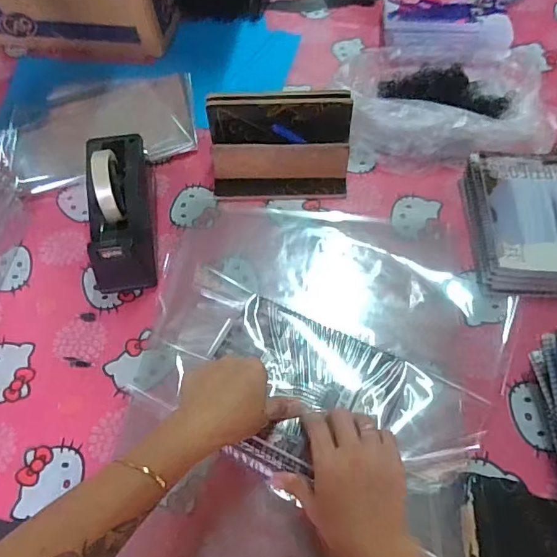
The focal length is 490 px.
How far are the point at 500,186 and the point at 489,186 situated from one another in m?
0.01

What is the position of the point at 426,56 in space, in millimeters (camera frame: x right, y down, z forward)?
(254, -382, 862)

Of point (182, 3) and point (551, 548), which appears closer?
point (551, 548)

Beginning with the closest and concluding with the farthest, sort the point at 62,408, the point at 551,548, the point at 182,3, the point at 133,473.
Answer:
the point at 133,473
the point at 551,548
the point at 62,408
the point at 182,3

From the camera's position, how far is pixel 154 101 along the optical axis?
0.87m

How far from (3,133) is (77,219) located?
8.31 inches

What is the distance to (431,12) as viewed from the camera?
859mm

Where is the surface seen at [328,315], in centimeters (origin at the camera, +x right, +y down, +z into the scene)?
(6.5, 4.8, 64.1)

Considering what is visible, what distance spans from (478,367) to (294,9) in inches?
31.04

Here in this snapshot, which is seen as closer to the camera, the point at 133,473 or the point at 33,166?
the point at 133,473

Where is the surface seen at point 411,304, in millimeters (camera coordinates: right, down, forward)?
(170, 34, 634)

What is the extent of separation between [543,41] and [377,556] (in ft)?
3.08

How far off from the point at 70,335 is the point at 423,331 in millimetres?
446

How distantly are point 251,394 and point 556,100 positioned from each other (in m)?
0.77

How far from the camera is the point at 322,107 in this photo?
687 mm

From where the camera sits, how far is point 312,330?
1.818ft

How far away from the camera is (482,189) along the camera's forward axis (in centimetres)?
67.3

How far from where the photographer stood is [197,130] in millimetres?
827

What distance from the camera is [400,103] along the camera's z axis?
72.4cm

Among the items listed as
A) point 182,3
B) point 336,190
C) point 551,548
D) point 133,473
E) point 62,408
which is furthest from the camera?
point 182,3

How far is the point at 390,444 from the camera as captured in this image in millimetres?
444

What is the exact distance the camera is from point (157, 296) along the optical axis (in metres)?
0.65

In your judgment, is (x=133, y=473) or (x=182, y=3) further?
(x=182, y=3)
